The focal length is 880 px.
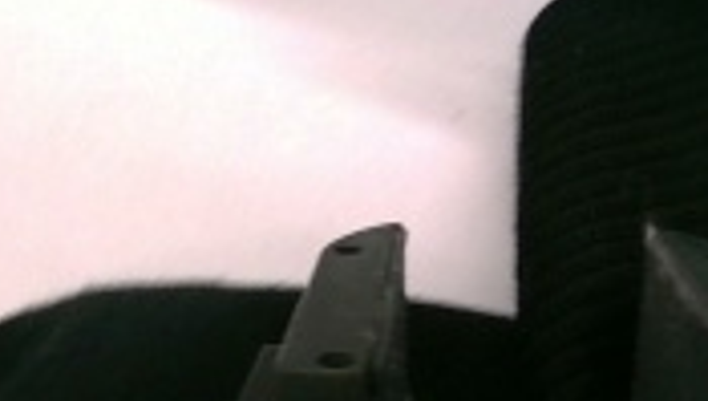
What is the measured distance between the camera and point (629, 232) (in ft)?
0.38

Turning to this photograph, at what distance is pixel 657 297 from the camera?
91 mm

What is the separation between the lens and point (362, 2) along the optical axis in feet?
0.62

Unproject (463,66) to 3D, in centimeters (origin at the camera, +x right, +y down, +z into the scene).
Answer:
(2.2, -2.6, 17.3)

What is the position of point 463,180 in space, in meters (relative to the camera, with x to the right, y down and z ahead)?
(0.020, -0.003, 0.155)

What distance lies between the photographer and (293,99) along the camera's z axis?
17.6 centimetres

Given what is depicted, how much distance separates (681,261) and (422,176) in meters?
0.07

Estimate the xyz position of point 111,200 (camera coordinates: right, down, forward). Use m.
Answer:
(-0.044, 0.000, 0.169)

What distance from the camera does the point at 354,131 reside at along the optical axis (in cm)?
16.8

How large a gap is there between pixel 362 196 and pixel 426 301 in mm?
32

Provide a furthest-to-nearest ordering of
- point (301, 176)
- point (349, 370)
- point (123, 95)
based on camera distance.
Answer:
1. point (123, 95)
2. point (301, 176)
3. point (349, 370)

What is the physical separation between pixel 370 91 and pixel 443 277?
0.05 m

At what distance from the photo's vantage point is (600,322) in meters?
0.11

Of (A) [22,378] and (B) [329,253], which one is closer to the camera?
(B) [329,253]

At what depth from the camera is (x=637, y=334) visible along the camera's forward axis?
0.317 ft

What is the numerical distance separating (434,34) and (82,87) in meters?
0.07

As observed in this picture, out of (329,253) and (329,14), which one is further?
(329,14)

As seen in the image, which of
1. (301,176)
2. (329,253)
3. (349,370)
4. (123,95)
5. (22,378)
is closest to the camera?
(349,370)

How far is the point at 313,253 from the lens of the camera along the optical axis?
0.15m

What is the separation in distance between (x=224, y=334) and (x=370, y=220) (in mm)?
35

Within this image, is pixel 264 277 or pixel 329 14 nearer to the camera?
pixel 264 277

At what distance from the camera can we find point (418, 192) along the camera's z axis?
156 mm

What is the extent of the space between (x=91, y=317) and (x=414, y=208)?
0.182 ft
